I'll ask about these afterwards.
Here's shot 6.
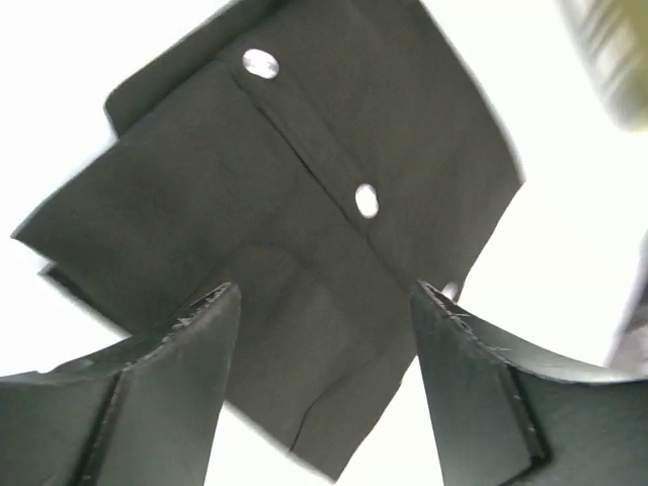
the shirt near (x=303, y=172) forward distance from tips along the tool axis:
3.3 inches
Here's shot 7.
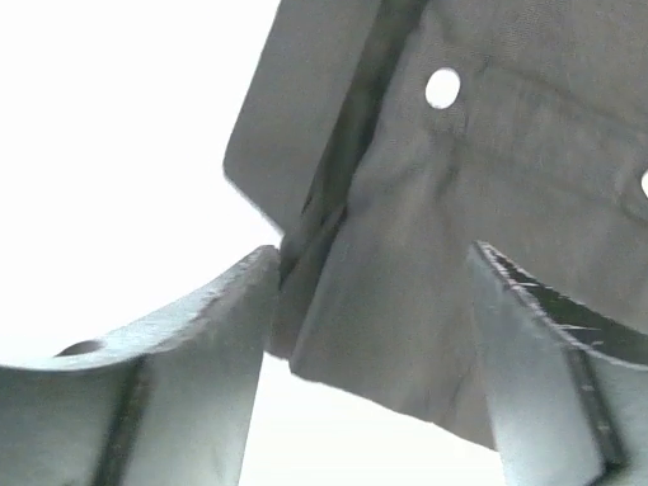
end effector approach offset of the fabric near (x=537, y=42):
3.6 inches
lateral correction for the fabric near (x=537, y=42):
right
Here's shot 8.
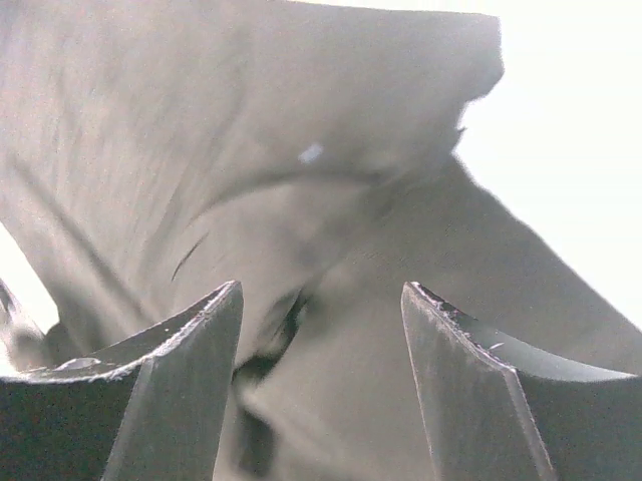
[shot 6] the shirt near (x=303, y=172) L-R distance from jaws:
0.4 inches to the left
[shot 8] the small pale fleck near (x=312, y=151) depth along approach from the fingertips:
3.5 inches
